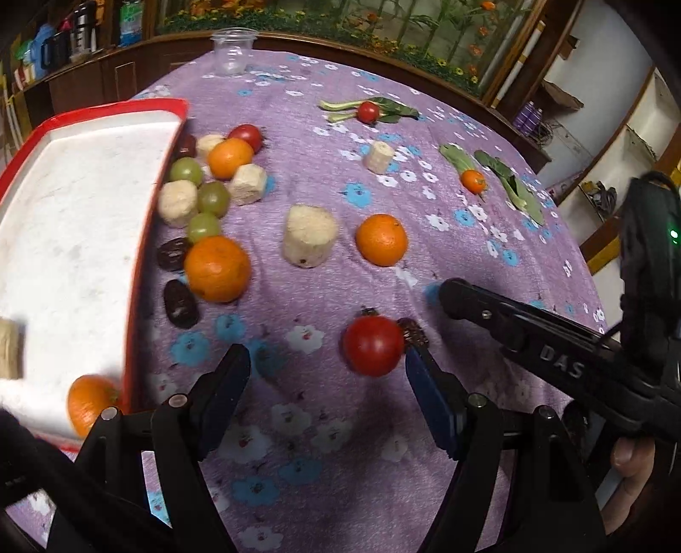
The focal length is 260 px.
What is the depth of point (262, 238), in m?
0.170
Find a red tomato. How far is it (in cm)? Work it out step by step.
Location: (372, 340)
Edge pixels: (342, 346), (404, 346)
Size in the image = 404 - 342 = 62 px
Real size: about 3.2 cm
Distance from the camera = focal length * real size / size in the image = 260 * 3.2 / 62 = 13.4 cm
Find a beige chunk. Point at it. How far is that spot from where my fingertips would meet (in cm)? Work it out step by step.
Where the fingertips would meet: at (327, 347), depth: about 13.1 cm
Beige chunk: at (310, 233), depth: about 14.9 cm
Ahead = object depth - fingertip depth = 14.9 - 13.1 = 1.8 cm
Right of the fingertips: about -0.9 cm
Down from the fingertips: about -6.1 cm
Total distance = sqrt(ahead^2 + right^2 + down^2) = sqrt(1.8^2 + (-0.9)^2 + (-6.1)^2) = 6.4 cm
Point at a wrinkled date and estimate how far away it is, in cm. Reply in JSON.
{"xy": [181, 306], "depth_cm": 12.0}
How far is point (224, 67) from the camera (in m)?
0.306
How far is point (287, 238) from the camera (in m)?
0.151
